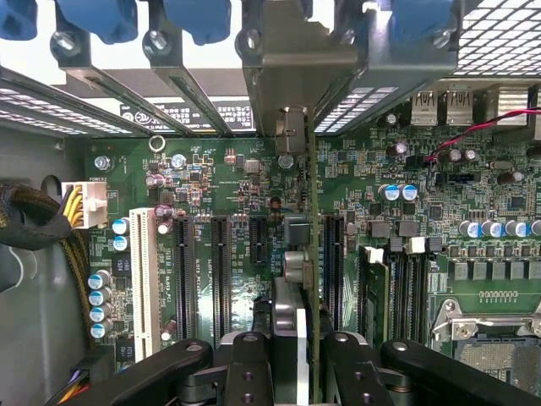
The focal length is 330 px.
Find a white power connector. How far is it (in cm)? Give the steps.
Pixel: (95, 190)
Endpoints: (84, 182), (84, 228)
Span in the image = 228 − 182 = 46 px
Real span ≈ 2.2 cm
Distance from the camera = focal length × real span / span in the image = 330 × 2.2 / 46 = 15.8 cm
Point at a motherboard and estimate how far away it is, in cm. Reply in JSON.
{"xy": [428, 258], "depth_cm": 17.2}
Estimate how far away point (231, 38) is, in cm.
7.1
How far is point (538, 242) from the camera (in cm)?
18.5
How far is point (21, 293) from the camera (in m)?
0.145
